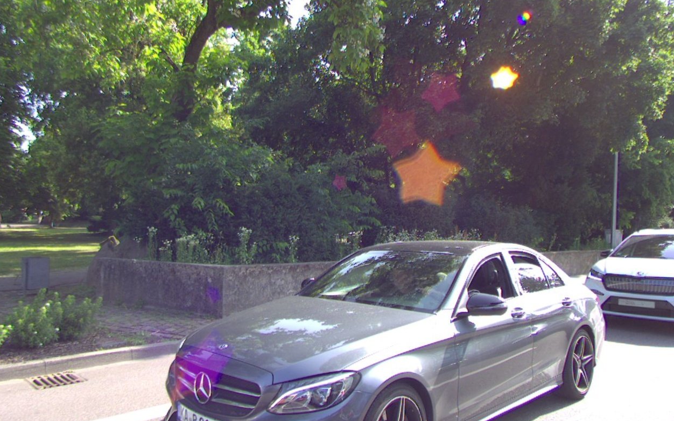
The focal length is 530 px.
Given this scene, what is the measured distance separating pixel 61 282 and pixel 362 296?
26.6 ft

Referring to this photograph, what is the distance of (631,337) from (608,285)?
141cm

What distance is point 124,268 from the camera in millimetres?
8674

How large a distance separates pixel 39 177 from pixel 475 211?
26133 mm

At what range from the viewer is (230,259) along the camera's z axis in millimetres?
9204

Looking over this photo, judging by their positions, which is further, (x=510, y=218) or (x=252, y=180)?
(x=510, y=218)

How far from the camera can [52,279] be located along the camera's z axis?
11.7m

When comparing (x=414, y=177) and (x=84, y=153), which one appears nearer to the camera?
(x=414, y=177)

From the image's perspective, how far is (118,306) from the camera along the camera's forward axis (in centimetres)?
835

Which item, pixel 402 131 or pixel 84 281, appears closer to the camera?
pixel 84 281

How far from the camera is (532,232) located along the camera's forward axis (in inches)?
733

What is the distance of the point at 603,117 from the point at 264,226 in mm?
12714

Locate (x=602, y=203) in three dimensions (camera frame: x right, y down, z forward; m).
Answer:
(11.14, -0.24, 24.30)

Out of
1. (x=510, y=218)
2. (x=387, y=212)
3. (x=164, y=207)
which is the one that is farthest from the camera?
(x=510, y=218)

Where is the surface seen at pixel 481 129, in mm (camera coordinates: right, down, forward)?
(4096, -2235, 16154)

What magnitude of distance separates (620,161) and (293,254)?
19980 mm

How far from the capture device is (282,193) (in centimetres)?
1065

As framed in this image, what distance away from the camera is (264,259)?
33.6 feet

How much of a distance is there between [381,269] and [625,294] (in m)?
5.32

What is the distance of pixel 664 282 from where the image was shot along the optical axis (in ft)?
28.6

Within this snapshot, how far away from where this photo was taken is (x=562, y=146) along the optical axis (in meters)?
22.3

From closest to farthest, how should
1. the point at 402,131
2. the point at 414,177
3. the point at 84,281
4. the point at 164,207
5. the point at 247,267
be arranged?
the point at 247,267 → the point at 164,207 → the point at 84,281 → the point at 402,131 → the point at 414,177

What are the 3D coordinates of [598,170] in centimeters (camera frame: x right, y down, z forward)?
(1134, -165, 2506)
